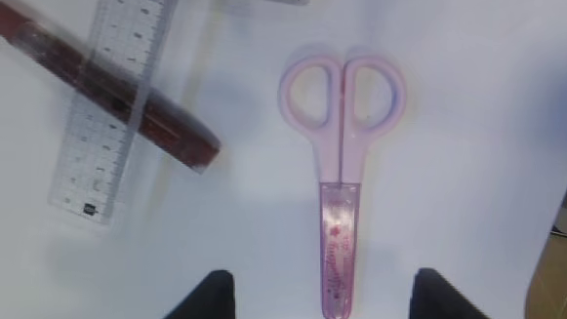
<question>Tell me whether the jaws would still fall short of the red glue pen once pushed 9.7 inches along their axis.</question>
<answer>No</answer>
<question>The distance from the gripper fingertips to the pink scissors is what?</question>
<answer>It's 3.7 inches.</answer>
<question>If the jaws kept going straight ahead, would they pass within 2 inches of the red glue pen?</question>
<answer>No</answer>
